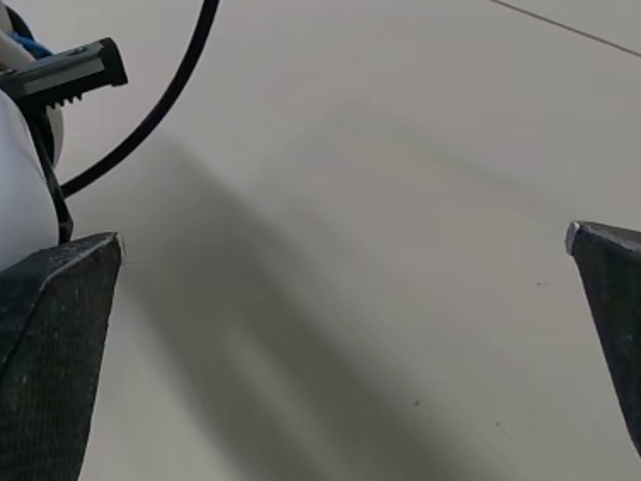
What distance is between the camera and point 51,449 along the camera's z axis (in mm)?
73

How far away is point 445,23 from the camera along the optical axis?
0.33m

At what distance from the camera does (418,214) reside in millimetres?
263

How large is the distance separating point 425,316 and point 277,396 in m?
0.06

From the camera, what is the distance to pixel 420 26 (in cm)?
33.6

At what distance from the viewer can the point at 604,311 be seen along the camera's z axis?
0.10m

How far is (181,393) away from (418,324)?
92mm

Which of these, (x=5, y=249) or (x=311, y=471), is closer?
(x=5, y=249)

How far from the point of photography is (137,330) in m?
0.28

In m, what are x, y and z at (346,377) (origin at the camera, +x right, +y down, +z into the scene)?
(0.008, 0.046, 0.231)

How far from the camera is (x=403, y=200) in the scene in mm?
271

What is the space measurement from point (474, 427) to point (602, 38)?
0.589ft

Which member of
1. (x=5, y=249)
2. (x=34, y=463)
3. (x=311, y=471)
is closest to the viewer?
(x=34, y=463)

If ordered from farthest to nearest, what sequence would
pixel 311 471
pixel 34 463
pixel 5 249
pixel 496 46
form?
pixel 496 46
pixel 311 471
pixel 5 249
pixel 34 463

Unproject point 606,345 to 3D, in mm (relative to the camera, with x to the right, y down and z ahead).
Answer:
(40, 15, 96)

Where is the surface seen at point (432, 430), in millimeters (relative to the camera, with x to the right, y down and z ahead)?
(33, 57, 209)

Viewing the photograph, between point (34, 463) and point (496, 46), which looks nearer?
point (34, 463)

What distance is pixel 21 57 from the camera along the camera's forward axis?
19.0 centimetres

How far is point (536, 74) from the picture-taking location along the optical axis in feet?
0.94

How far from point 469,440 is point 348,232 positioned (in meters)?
0.10

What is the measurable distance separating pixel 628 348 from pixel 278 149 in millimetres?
244

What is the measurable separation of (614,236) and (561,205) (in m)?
0.16
